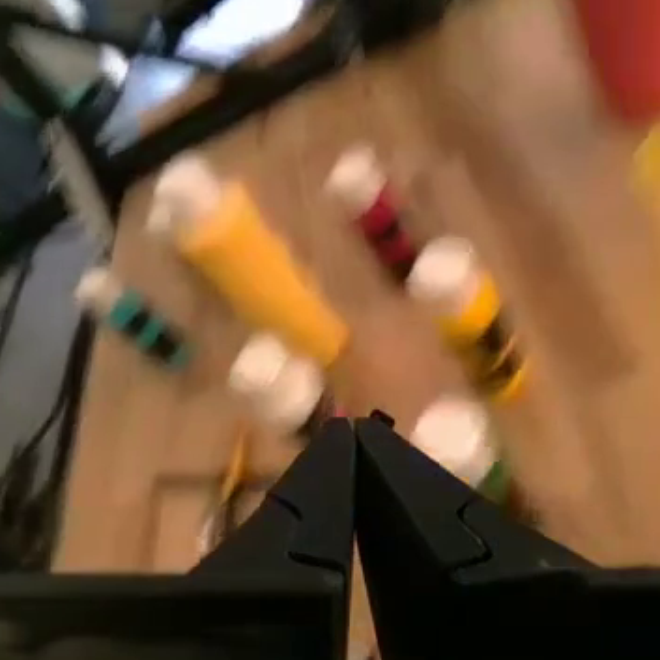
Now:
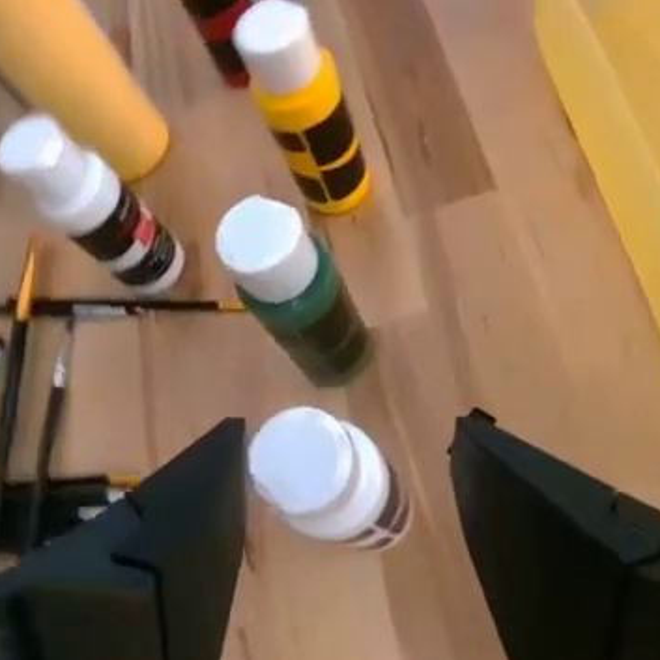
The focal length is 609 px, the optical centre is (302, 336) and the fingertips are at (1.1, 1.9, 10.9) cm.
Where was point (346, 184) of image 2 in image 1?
[507, 376]
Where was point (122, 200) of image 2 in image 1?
[323, 395]
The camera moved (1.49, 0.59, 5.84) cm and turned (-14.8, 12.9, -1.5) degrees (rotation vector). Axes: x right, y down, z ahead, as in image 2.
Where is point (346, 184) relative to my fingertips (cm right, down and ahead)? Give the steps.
Same point in image 1: (507, 376)
Lens distortion: small
With the camera's turn undone = (507, 376) rotated by (14.8, -12.9, 1.5) degrees = (365, 222)
Disparity in y = 222 − 184 = 38 px
Pixels from centre = 222 − 336 = -114 px
Depth = (focal length × move down − pixels from centre × move ahead) / disparity = (609 × 0.59 − (-114) × 5.84) / 38 = (359.31 − (-665.76)) / 38 = 1025.07 / 38 = 27.0 cm
Right of the camera = (x − centre x) × depth / focal length = (346 − 302) × 27.0 / 609 = 2.0 cm
Down from the camera = (y − centre y) × depth / focal length = (184 − 336) × 27.0 / 609 = -6.7 cm
Offset = (right, down, depth) − fingertips = (2.0, -6.7, 27.0) − (1.1, 1.9, 10.9) = (0.9, -8.6, 16.1) cm
Is that point where the fingertips would close? no
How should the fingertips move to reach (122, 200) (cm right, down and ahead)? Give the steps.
Same point in image 1: (323, 395)
Lens distortion: small
With the camera's turn undone = (323, 395) rotated by (14.8, -12.9, 1.5) degrees = (184, 234)
Disparity in x = 184 − 122 = 62 px
Pixels from centre = 184 − 302 = -118 px
Depth = (focal length × move right − pixels from centre × move ahead) / disparity = (609 × 1.49 − (-118) × 5.84) / 62 = (907.41 − (-689.12)) / 62 = 1596.53 / 62 = 25.8 cm
Right of the camera = (x − centre x) × depth / focal length = (122 − 302) × 25.8 / 609 = -7.6 cm
Down from the camera = (y − centre y) × depth / focal length = (200 − 336) × 25.8 / 609 = -5.8 cm
Offset = (right, down, depth) − fingertips = (-7.6, -5.8, 25.8) − (1.1, 1.9, 10.9) = (-8.7, -7.7, 14.9) cm
Is that point where the fingertips would close? no
